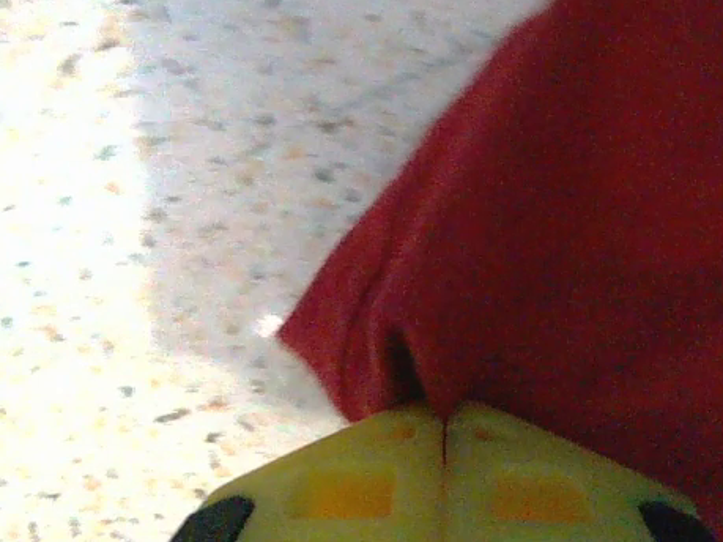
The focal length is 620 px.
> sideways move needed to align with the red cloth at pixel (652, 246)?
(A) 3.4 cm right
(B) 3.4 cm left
A
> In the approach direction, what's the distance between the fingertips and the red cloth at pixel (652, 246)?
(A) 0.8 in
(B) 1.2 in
A
